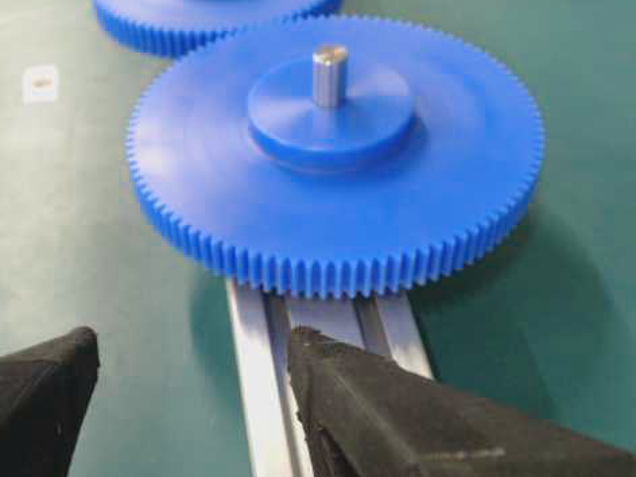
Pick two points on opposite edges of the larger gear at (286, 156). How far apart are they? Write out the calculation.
Actual size ≈ 14.6 cm
Edges: (128, 156), (542, 156)
Size in the image = 542 - 128 = 414 px
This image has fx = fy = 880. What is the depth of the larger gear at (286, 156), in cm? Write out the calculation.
Depth = focal length · actual size / size in the image = 880 · 14.6 / 414 = 31.0 cm
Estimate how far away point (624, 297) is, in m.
0.328
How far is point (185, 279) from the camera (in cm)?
35.3
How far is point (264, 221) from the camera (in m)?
0.293
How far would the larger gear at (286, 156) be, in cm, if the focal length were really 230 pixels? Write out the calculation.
Depth = focal length · actual size / size in the image = 230 · 14.6 / 414 = 8.1 cm
